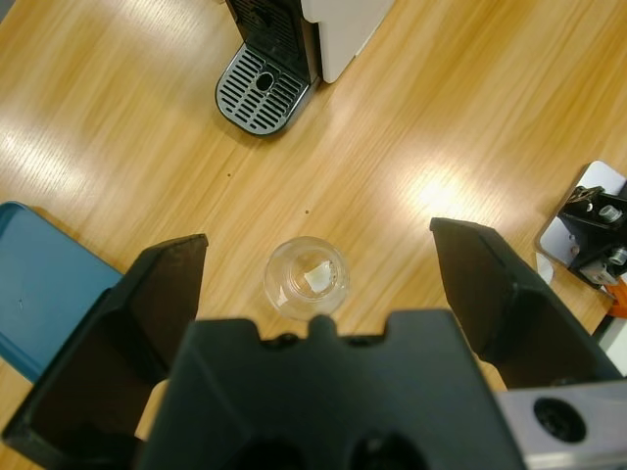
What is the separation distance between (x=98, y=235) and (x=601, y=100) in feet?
1.894

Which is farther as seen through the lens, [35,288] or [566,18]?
[35,288]

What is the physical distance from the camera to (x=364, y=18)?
27.5 cm

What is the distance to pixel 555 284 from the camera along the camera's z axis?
0.994 ft

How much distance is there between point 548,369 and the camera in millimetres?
68

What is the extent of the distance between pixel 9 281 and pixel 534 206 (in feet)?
2.009

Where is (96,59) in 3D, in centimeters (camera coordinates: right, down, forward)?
(-26.4, -23.0, 33.4)

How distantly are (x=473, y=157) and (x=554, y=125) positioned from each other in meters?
0.091

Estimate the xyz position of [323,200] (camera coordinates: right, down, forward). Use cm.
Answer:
(0.4, -5.9, 32.0)

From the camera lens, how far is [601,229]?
0.873ft

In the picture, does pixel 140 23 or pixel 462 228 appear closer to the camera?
pixel 462 228

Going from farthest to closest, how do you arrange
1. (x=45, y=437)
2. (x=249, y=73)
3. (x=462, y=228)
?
(x=249, y=73), (x=462, y=228), (x=45, y=437)

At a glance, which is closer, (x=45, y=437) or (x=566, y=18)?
(x=45, y=437)

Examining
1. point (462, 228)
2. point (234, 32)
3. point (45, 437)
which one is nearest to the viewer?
point (45, 437)

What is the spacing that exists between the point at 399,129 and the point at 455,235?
248 millimetres

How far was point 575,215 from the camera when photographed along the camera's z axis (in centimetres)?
28.4

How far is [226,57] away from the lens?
32.5cm

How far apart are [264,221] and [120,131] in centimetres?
19.9

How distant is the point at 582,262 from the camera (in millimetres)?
284

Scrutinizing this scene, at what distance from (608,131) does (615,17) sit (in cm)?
13.6

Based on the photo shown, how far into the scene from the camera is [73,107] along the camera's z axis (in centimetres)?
33.7

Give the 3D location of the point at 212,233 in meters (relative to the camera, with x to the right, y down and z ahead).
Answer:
(-0.122, -0.023, 0.328)

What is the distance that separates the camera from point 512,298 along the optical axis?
73 mm
